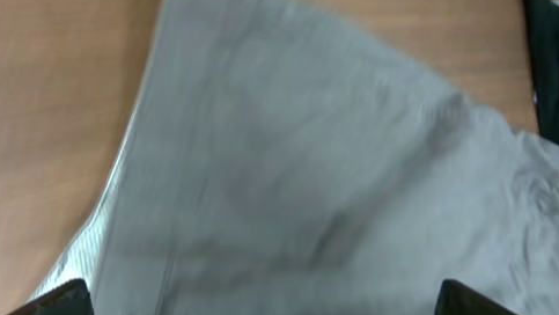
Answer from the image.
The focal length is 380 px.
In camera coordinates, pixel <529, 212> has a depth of 0.44 m.
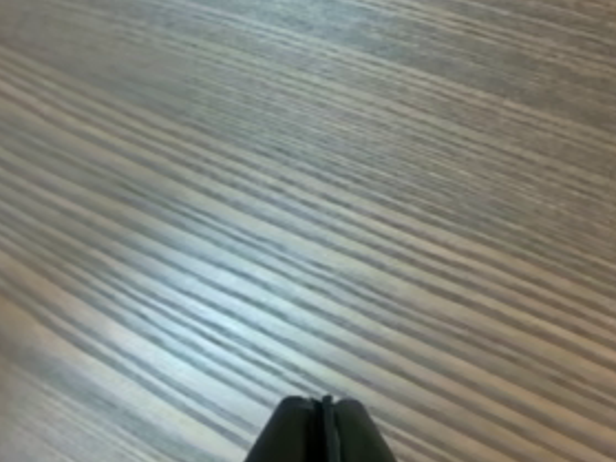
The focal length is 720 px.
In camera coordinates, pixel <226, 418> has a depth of 0.29 m.
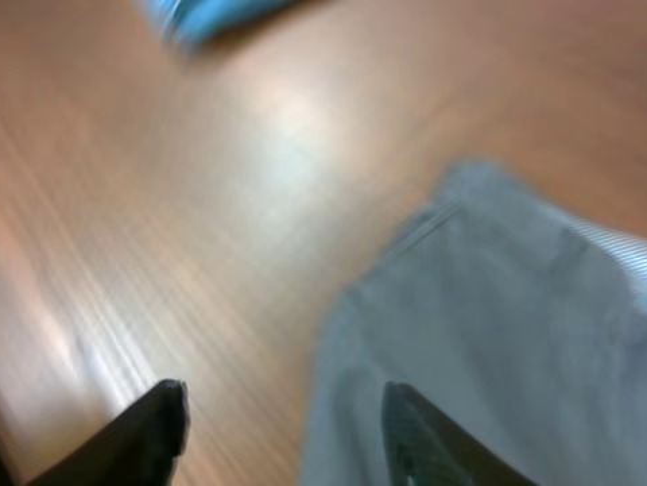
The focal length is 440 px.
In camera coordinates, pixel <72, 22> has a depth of 0.44 m.
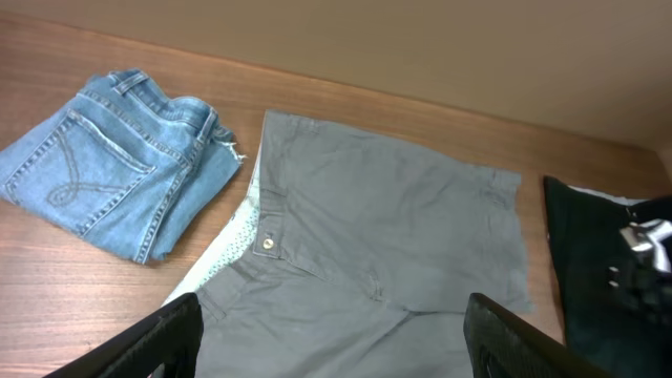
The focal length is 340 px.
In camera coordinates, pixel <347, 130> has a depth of 0.64 m.
